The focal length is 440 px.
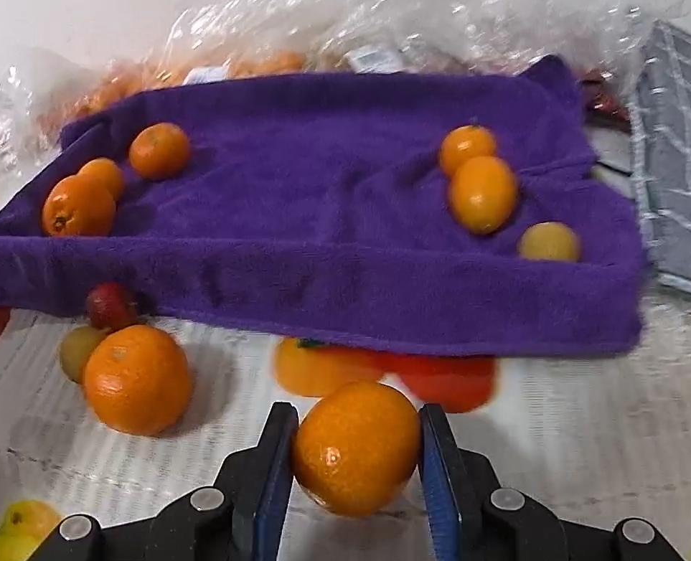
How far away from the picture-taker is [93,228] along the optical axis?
0.212 meters

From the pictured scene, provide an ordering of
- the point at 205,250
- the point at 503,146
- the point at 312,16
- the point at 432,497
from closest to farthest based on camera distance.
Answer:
the point at 432,497 < the point at 205,250 < the point at 503,146 < the point at 312,16

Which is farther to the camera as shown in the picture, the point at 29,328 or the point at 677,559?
the point at 29,328

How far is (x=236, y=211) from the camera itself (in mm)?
235

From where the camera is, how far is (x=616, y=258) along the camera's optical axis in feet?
0.466

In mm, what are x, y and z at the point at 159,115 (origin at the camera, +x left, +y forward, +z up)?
(157, 332, 140)

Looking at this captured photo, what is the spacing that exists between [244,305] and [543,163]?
0.592 feet

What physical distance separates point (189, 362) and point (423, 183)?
150 mm

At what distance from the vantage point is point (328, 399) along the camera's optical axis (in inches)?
4.29

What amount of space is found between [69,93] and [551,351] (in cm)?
46.1

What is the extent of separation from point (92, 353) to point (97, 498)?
0.183 feet

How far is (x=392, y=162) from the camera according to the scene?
0.835 feet

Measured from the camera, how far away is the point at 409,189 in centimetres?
22.9

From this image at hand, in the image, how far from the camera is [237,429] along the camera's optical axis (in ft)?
0.475

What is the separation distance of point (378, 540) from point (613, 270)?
0.388 ft

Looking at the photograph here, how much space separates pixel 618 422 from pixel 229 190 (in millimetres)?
231

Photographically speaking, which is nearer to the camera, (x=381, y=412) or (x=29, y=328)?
(x=381, y=412)

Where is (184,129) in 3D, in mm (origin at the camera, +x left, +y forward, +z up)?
(130, 327, 123)

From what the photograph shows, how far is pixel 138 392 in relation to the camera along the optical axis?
5.13 inches

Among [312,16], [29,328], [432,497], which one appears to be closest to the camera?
[432,497]

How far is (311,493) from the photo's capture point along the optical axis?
0.100 meters

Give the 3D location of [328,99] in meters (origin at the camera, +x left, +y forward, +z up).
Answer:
(0.013, 0.311, 0.135)

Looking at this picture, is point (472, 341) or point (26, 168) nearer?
point (472, 341)
